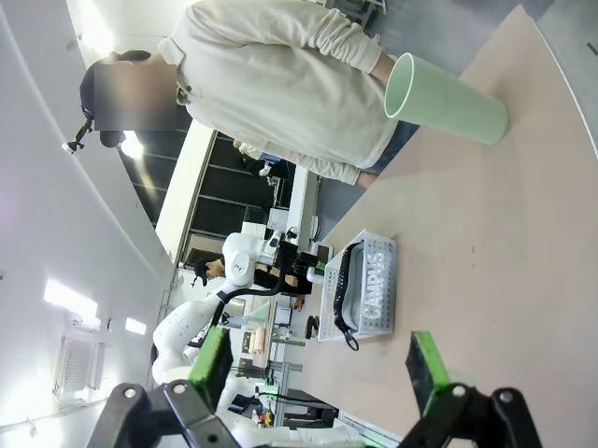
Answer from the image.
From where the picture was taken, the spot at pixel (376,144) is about 84 cm away.
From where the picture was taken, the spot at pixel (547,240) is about 27 cm away.
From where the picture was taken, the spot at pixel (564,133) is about 25 cm away.
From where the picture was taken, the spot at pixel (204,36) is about 65 cm away.
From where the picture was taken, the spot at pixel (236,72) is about 70 cm away.
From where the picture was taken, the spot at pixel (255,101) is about 76 cm away.
